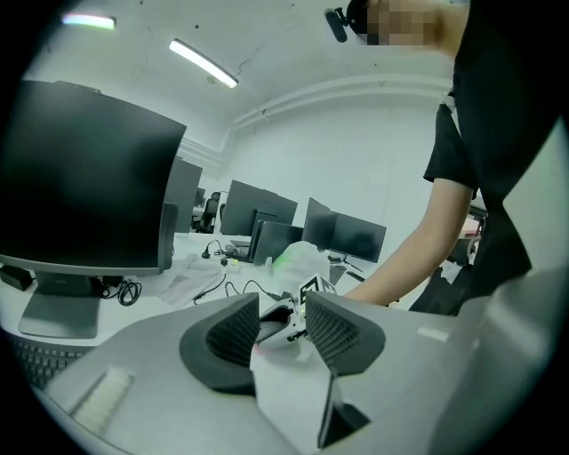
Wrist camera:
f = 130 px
how far point 223,107 from point 302,262
Give it in m. Use a full sentence.
=> Between point 223,107 and point 302,262, the distance is 3.53 m.
What's the range from the camera to point 178,139 in m? Use a full sentence.
=> The camera sees point 178,139 at a depth of 0.20 m.
Where along the depth axis is point 216,188, counting from the camera in m? Use a full sentence.
=> The depth of point 216,188 is 3.17 m.
Need to know the nearer one: point 302,262 or point 294,198. Use a full sentence.
=> For point 302,262 versus point 294,198, closer to the camera is point 302,262.
